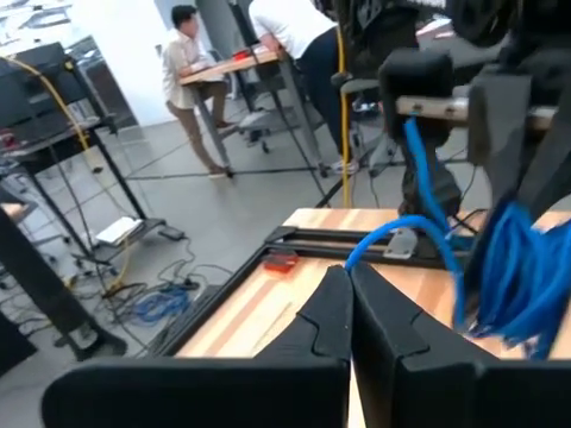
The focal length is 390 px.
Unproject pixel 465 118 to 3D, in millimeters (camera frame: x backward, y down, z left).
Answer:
(-223, -57, -108)

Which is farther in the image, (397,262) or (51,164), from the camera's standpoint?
(51,164)

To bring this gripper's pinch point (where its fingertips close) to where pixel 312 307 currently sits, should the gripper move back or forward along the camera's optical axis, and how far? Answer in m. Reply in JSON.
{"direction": "back", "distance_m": 0.032}

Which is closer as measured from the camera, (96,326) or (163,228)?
(96,326)

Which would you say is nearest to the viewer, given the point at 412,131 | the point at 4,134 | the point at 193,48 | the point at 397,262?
the point at 412,131

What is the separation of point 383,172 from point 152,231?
1747 millimetres

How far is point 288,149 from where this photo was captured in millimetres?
3680

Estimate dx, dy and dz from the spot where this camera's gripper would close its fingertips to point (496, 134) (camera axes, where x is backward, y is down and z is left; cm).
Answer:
(-8.5, -6.1, -9.2)

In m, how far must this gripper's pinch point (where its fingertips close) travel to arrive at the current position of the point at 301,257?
0.677

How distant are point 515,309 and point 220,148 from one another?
3462mm

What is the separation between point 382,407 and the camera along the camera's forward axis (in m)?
0.070

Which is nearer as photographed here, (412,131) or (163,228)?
(412,131)

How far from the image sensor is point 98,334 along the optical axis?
77.78 inches

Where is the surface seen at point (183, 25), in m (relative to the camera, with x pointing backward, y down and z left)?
(-3.002, -1.438, 0.770)

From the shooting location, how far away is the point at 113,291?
97.43 inches

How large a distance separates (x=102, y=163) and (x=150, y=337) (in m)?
1.443

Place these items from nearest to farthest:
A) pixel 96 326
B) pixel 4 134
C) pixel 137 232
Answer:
pixel 96 326 → pixel 4 134 → pixel 137 232

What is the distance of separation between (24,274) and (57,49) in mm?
1388

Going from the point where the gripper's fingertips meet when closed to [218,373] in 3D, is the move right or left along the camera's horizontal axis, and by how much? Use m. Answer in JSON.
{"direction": "left", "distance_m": 0.024}

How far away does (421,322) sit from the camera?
0.068 metres

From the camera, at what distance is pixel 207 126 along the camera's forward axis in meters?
3.355

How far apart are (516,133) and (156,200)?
12.120 ft

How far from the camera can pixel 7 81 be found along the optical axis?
219.3cm

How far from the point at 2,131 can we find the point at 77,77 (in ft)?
1.640

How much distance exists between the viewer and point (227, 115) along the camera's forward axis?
3667 mm

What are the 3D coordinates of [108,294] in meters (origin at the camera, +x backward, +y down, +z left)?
(-2.471, 0.500, 1.093)

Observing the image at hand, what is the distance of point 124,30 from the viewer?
5061mm
